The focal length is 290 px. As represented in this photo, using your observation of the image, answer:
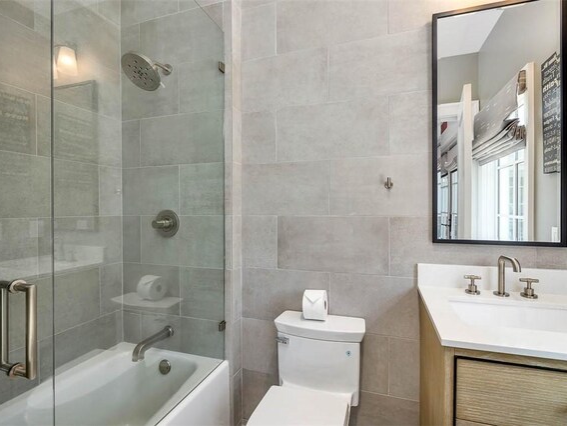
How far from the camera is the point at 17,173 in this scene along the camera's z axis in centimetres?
125

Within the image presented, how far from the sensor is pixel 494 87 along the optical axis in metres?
1.21

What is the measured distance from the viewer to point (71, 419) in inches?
45.5

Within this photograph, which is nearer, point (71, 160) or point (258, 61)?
point (71, 160)

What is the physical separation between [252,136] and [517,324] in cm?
145

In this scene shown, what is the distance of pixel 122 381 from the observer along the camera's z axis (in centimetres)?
136

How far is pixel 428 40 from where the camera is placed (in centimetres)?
130

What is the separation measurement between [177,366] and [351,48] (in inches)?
68.9

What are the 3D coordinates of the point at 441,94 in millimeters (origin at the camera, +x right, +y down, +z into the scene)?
(703, -524, 1268)

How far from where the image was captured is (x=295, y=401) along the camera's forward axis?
1202mm

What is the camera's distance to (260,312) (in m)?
1.60

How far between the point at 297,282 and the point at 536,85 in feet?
4.42

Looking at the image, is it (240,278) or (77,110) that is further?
(240,278)

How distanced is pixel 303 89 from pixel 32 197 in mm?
1296

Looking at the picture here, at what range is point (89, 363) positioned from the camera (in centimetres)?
137

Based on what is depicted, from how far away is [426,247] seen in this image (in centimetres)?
130

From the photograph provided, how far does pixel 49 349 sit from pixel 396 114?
5.98ft

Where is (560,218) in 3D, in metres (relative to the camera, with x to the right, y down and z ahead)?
(1.10, 0.02, 1.11)

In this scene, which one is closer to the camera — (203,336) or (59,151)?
(59,151)

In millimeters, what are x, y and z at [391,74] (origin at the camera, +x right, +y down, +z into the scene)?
(509, -647, 1350)

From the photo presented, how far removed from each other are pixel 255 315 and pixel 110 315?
703 millimetres
